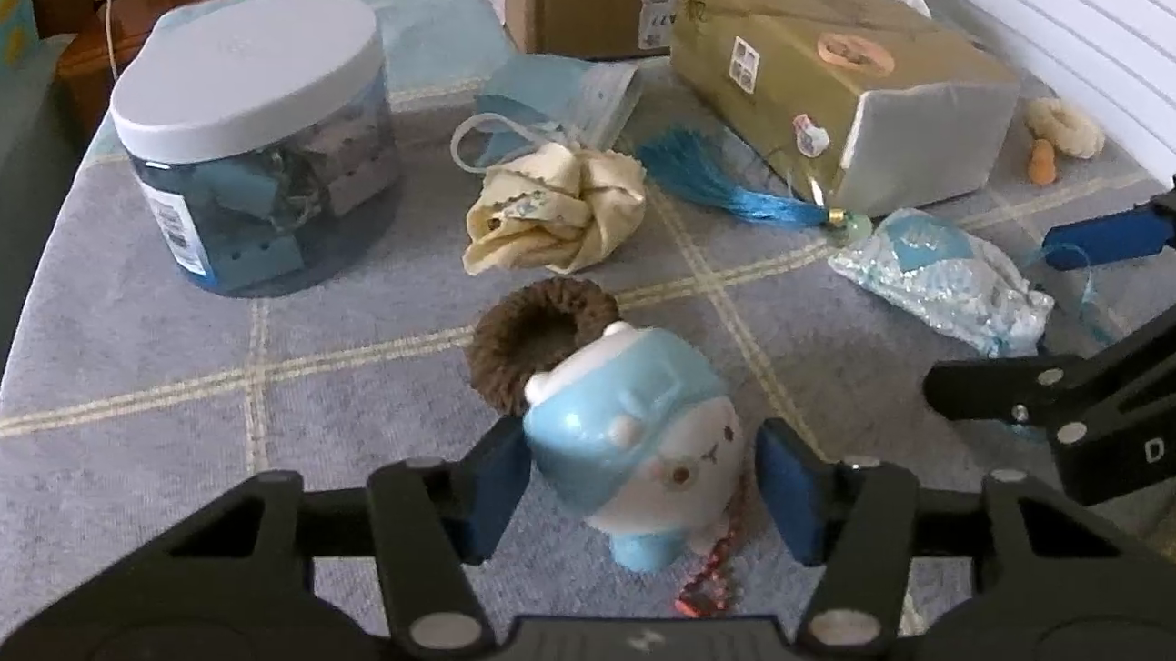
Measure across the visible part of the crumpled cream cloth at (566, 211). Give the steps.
Actual size ≈ 5.3 cm
Endpoints: (479, 196), (640, 225)
Size in pixels = √((640 - 479)² + (225 - 196)²) = 164 px
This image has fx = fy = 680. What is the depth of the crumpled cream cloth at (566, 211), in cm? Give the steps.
Depth = focal length × actual size / size in pixels = 680 × 5.3 / 164 = 22.0 cm
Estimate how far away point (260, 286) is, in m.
0.201
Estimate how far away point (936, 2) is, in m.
0.487
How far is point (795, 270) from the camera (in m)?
0.231
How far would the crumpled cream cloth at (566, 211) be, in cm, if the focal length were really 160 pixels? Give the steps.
Depth = focal length × actual size / size in pixels = 160 × 5.3 / 164 = 5.2 cm
